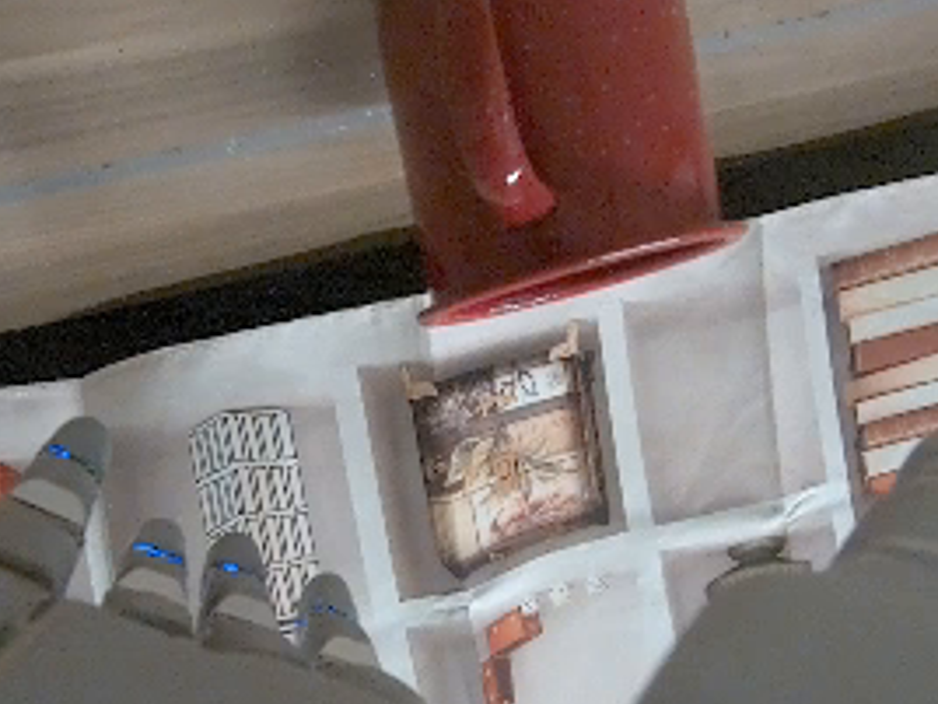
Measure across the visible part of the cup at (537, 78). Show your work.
True size: about 7.4 cm
Edges: (393, 107), (692, 48)
Size in the image = sqrt((692 - 393)^2 + (107 - 48)^2) = 305 px
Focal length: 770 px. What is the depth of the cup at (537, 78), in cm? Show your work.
Distance = focal length * true size / size in the image = 770 * 7.4 / 305 = 18.7 cm
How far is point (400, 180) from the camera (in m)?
0.384
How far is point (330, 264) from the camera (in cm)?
53.3
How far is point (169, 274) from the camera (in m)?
0.466
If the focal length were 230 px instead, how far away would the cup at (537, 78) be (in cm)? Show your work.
Distance = focal length * true size / size in the image = 230 * 7.4 / 305 = 5.6 cm
